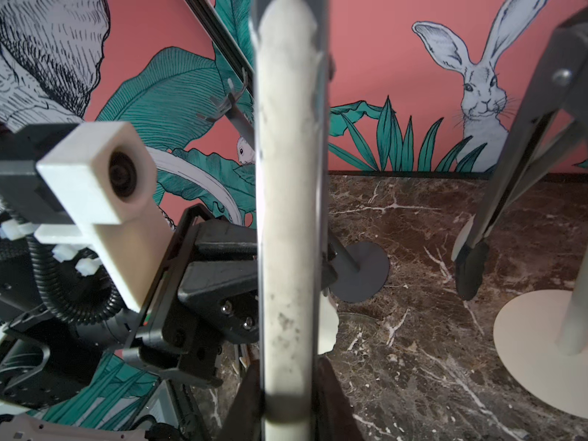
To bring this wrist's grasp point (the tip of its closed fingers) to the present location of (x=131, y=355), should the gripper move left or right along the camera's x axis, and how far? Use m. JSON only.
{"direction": "left", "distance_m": 0.079}

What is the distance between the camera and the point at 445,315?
1.332ft

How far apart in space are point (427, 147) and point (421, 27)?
23.4 cm

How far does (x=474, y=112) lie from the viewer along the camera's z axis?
1.548ft

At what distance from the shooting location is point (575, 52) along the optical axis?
8.9 cm

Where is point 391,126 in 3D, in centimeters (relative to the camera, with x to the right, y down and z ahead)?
(22.9, -20.7, 59.8)

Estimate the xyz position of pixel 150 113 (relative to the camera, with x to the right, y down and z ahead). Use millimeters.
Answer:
(-354, -245, 598)

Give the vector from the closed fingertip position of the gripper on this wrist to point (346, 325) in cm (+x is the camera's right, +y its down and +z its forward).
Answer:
(10.5, 14.1, 39.4)

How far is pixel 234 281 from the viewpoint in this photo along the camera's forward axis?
0.13m

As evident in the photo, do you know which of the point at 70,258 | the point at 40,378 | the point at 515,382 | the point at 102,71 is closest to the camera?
the point at 70,258

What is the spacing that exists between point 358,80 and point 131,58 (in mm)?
518

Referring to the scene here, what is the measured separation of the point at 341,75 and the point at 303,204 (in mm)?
607

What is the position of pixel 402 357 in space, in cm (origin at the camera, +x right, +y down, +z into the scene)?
(17.5, 20.8, 40.4)

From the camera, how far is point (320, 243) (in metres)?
0.07

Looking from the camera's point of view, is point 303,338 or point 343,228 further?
point 343,228

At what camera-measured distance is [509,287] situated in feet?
1.25

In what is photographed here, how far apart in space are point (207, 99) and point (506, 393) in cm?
81.3

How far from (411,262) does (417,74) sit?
334 millimetres

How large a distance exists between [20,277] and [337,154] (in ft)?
2.47

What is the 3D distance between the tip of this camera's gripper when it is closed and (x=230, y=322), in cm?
6.2

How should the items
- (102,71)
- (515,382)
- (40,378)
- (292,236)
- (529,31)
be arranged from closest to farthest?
(292,236) → (40,378) → (515,382) → (529,31) → (102,71)

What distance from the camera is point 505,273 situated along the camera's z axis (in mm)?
396

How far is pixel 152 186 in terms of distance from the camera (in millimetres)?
117

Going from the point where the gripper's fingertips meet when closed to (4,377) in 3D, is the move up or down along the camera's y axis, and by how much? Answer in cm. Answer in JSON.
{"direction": "down", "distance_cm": 5.3}

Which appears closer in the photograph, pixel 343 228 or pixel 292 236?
pixel 292 236

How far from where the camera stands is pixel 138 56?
1.864 ft

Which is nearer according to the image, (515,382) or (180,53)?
(515,382)
